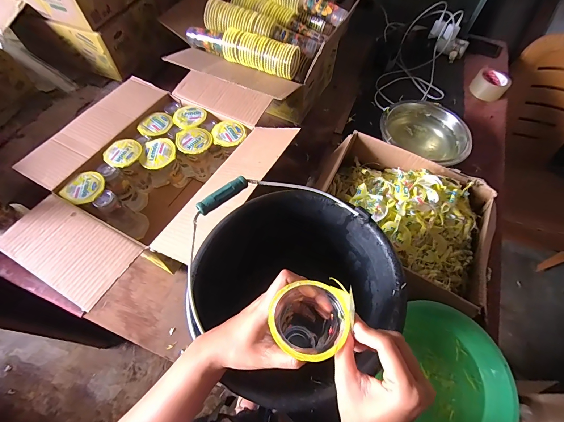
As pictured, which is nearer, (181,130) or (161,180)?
(181,130)

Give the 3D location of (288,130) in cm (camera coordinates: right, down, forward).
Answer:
(1.3, -16.1, 57.0)

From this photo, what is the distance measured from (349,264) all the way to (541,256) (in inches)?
52.99

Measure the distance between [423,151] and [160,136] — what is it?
2.166 feet

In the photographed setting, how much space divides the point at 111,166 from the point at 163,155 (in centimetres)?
10.4

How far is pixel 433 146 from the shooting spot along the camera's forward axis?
769 millimetres

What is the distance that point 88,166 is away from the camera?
57.4cm

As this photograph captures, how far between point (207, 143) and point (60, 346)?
1064 millimetres

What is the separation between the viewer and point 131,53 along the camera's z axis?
2.735ft

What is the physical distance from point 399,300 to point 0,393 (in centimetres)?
151.9

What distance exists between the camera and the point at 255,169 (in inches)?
20.72

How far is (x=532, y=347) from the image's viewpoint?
1.201 m

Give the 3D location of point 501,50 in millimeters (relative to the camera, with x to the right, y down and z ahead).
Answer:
(783, -574, 1017)

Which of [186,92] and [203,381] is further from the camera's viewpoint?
[186,92]

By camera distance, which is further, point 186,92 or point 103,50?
point 103,50

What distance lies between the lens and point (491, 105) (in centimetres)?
88.1

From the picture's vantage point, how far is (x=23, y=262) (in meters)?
0.468

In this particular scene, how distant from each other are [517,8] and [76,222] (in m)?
1.878

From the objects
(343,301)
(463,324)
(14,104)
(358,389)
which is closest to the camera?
(358,389)

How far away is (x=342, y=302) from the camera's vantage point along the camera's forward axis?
0.898 ft

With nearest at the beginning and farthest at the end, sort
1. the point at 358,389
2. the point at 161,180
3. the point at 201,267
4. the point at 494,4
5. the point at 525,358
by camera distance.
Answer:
the point at 358,389 < the point at 201,267 < the point at 161,180 < the point at 525,358 < the point at 494,4

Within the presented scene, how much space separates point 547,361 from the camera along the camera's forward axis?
45.90 inches

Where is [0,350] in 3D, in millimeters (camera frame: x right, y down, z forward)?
(-1071, 532, 1085)
